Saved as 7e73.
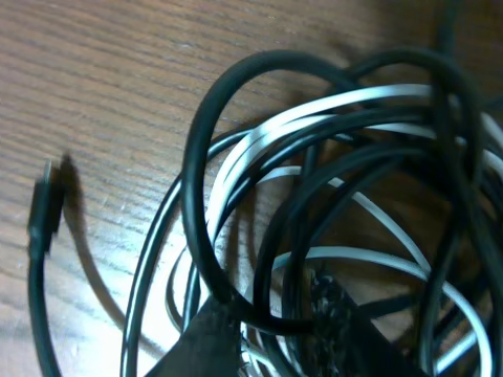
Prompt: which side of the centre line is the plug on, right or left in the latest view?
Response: left

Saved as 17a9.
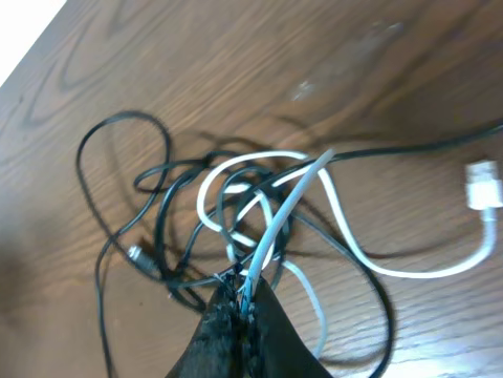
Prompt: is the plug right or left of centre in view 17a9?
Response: right

